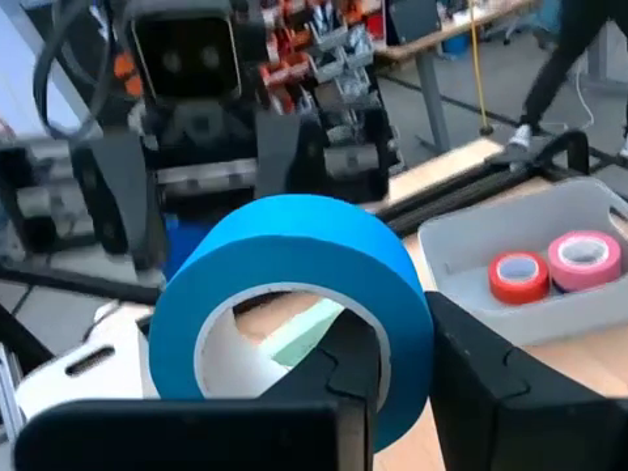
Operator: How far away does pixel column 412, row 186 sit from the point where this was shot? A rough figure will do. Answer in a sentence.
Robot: Seen from the camera, pixel column 412, row 186 lies at a depth of 68 cm.
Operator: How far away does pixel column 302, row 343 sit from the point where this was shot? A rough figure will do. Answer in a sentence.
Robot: Seen from the camera, pixel column 302, row 343 lies at a depth of 45 cm.
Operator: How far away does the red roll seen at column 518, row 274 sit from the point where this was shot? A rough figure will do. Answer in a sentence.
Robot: Seen from the camera, the red roll seen at column 518, row 274 lies at a depth of 42 cm.
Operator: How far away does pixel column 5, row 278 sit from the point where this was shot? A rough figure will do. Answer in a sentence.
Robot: Seen from the camera, pixel column 5, row 278 lies at a depth of 50 cm.
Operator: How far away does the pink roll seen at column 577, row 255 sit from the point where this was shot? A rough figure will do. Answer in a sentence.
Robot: Seen from the camera, the pink roll seen at column 577, row 255 lies at a depth of 38 cm.
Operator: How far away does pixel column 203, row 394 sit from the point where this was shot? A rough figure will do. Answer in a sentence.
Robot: Seen from the camera, pixel column 203, row 394 lies at a depth of 10 cm.
